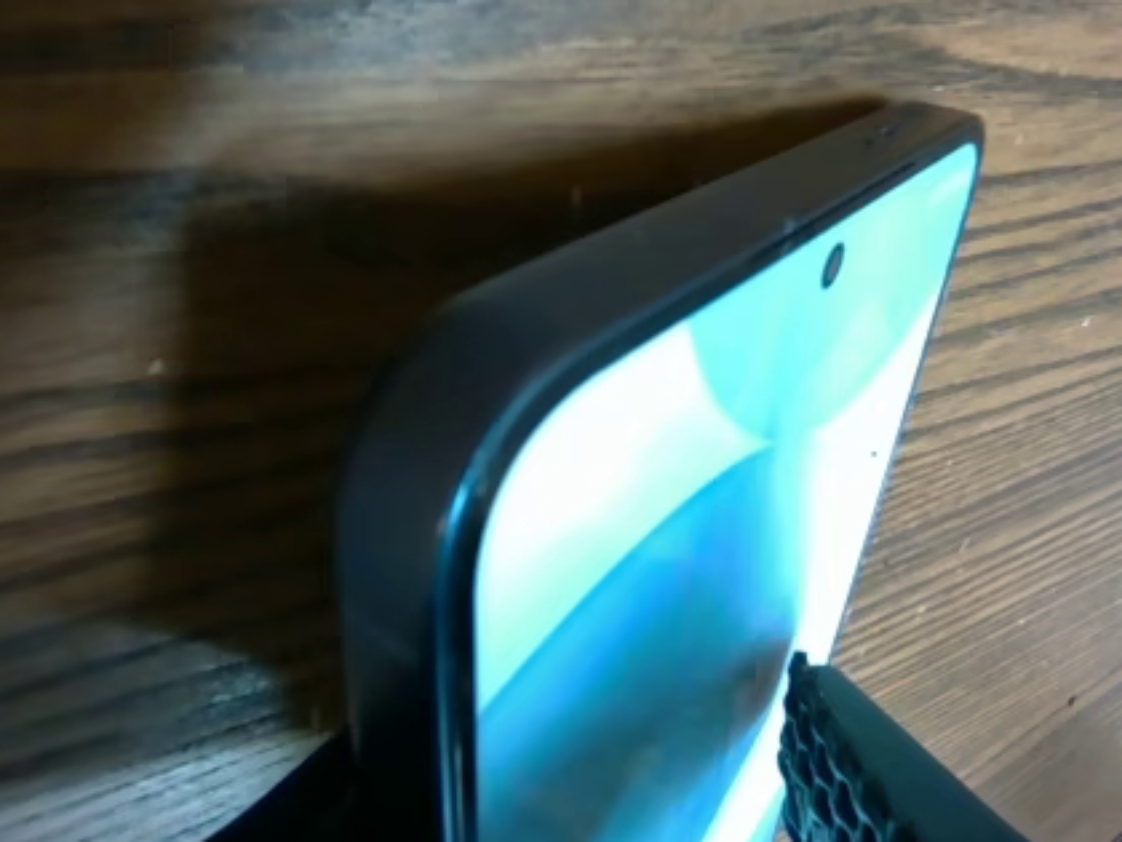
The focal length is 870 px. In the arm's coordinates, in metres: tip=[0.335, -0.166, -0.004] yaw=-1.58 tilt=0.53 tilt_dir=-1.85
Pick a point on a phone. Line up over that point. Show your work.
Phone: at (623, 453)
Spot straight below the gripper: (621, 698)
Offset right in the picture ≈ -0.006 m
Offset up in the picture ≈ 0.043 m
Picture right, in the arm's axes = (cos(yaw), sin(yaw)) = (cos(-1.58), sin(-1.58)) = (-0.009, -1.000)
Picture up, in the arm's axes = (-sin(yaw), cos(yaw)) = (1.000, -0.009)
Move = offset right * picture right + offset up * picture up = -0.006 * (-0.009, -1.000) + 0.043 * (1.000, -0.009) = (0.043, 0.006) m
New position = tip + move = (0.335, -0.166) + (0.043, 0.006) = (0.378, -0.160) m
Distance to move = sqrt(0.043^2 + 0.006^2) = 0.043 m
Lined up to begin with (within 0.02 m)? 0.043 >= 0.02, so no
